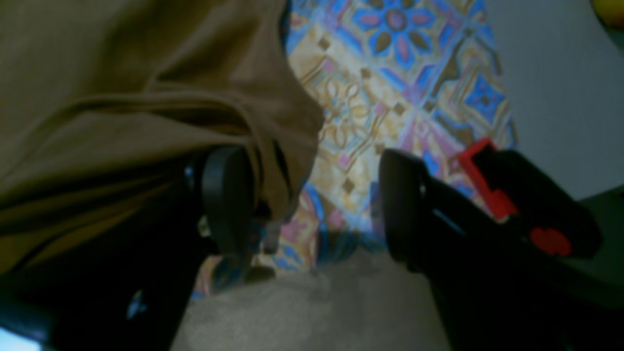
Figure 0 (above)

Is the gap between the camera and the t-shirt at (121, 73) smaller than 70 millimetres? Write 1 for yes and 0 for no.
0

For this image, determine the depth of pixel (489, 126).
197 millimetres.

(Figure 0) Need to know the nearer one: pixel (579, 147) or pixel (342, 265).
Pixel (342, 265).

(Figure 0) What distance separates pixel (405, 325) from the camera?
165 millimetres.

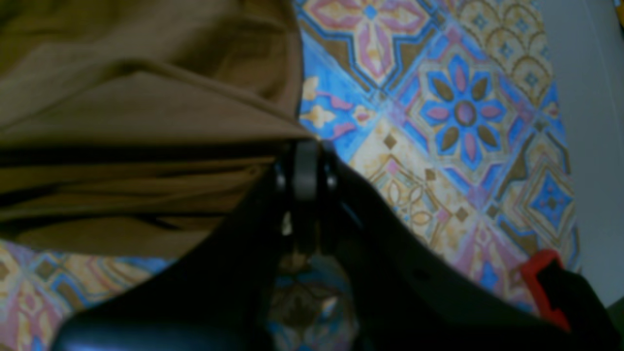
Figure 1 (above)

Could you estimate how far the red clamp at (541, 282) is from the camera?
165 millimetres.

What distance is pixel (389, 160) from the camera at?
157 millimetres.

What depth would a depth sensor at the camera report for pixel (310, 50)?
151 millimetres.

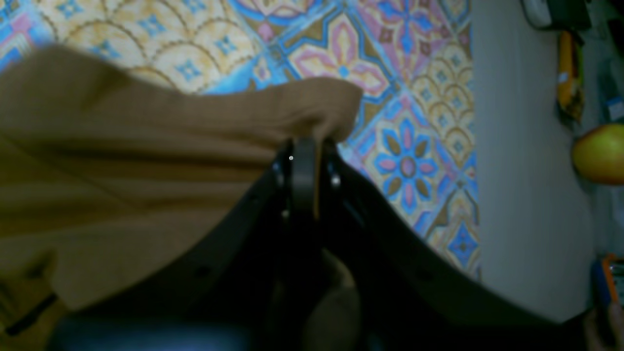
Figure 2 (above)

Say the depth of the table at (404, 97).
221 millimetres.

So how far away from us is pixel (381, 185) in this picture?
204 millimetres.

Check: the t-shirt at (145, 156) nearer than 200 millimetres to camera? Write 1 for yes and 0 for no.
1

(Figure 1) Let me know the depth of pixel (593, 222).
190 millimetres.

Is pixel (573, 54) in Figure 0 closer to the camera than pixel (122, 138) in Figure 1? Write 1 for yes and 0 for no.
0

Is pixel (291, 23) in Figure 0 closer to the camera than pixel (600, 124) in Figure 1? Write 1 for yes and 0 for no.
1

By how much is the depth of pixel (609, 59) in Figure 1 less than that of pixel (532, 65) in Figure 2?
96 millimetres.

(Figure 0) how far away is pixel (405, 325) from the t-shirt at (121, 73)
206 millimetres.

